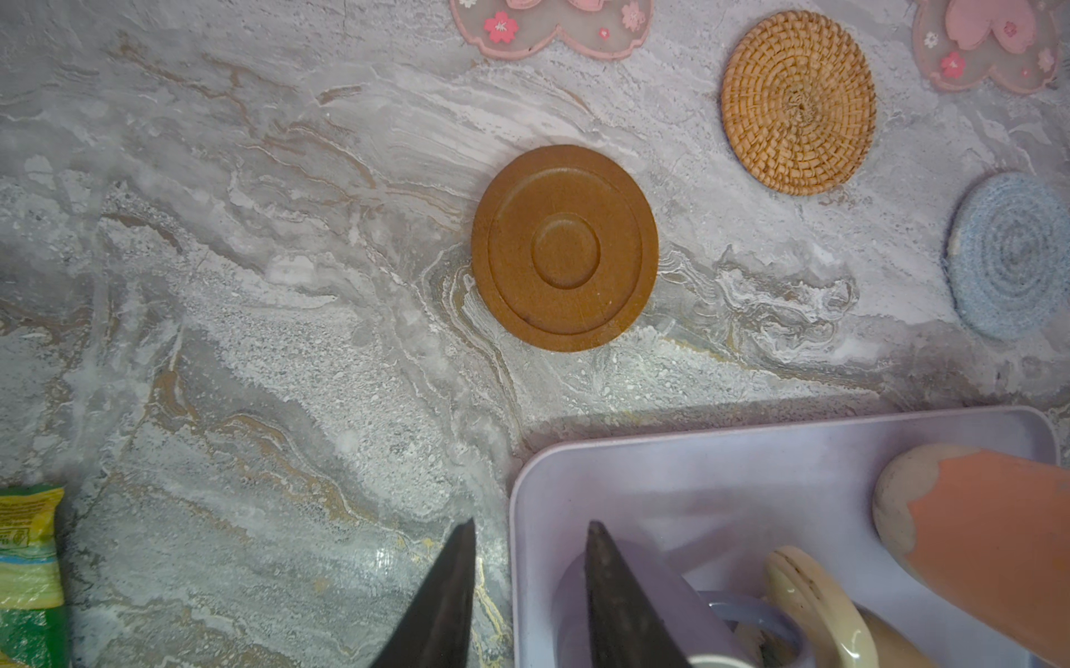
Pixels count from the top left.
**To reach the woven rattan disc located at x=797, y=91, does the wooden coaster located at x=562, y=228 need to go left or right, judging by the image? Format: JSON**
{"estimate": "right"}

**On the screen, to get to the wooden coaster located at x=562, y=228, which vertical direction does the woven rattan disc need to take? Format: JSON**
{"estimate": "down"}

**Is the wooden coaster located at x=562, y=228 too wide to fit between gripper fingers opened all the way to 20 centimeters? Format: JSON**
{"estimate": false}

